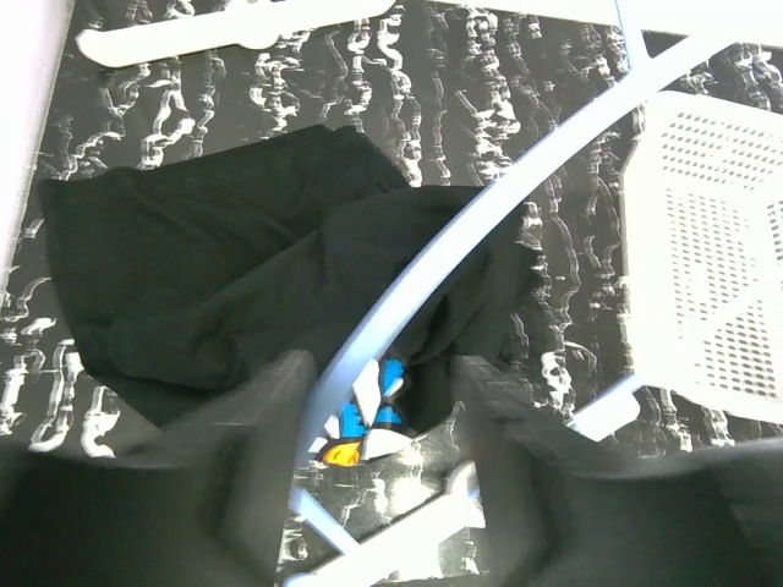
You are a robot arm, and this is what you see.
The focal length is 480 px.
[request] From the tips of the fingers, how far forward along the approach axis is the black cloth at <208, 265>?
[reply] 243mm
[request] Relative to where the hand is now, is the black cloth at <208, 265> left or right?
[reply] left
